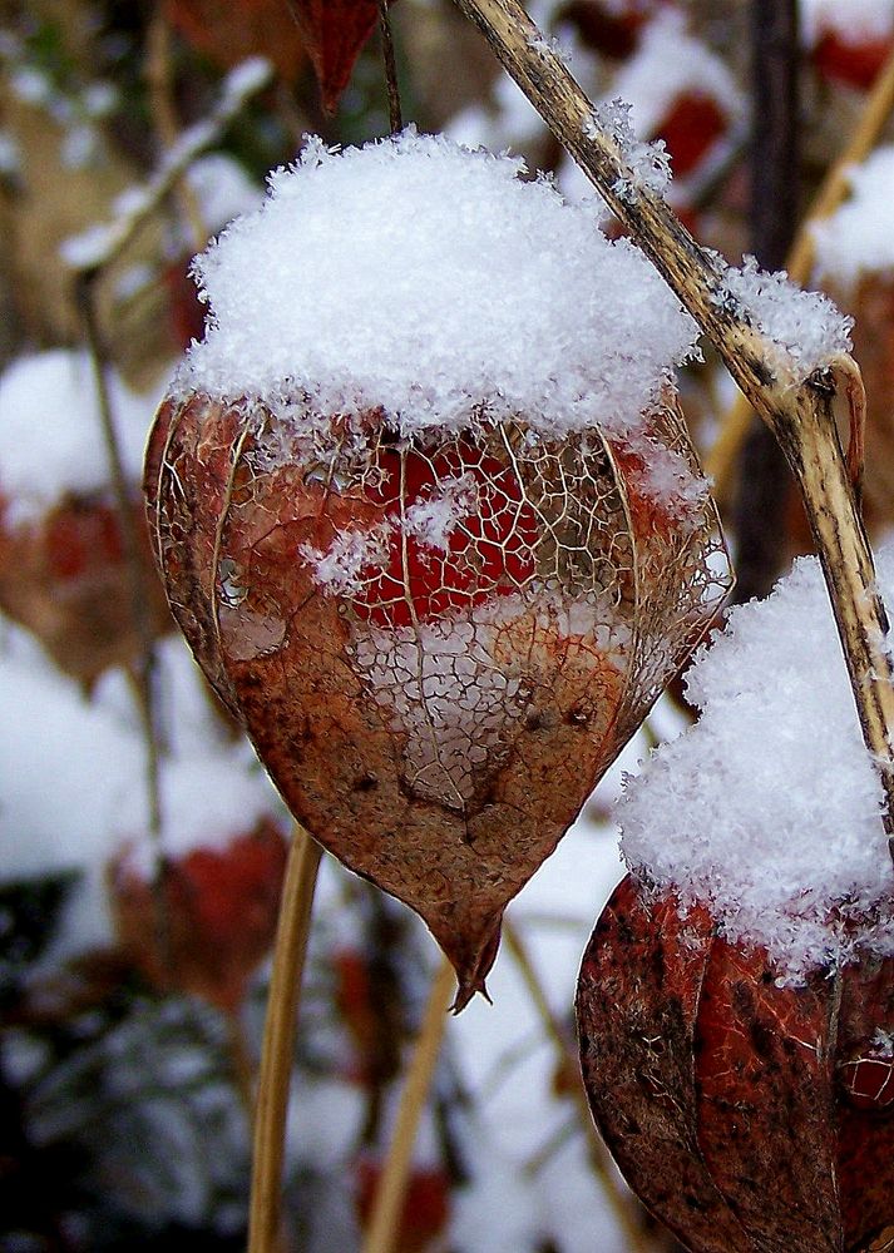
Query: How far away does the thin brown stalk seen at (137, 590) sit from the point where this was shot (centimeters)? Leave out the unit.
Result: 22.1
